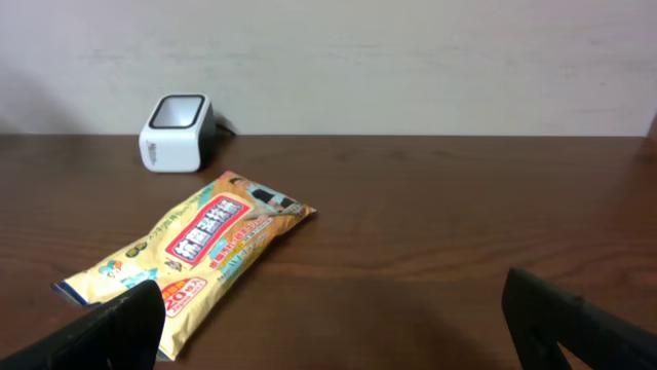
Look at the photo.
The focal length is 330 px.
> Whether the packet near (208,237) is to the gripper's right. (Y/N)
N
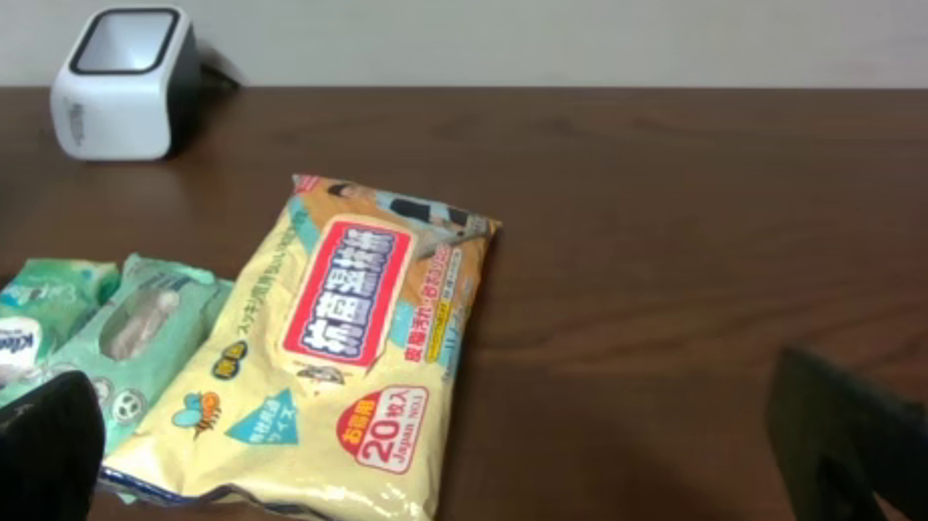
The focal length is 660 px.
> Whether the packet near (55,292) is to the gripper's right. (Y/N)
N
